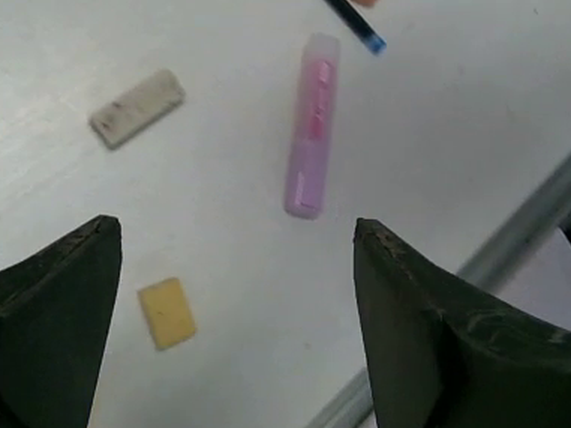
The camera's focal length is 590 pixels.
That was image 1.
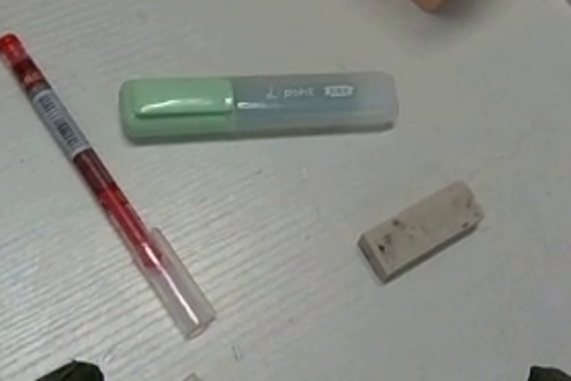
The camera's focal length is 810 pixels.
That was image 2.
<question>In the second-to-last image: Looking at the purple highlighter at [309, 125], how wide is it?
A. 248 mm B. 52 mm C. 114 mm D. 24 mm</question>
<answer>D</answer>
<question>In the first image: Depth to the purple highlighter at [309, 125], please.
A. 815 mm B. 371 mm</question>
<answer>B</answer>
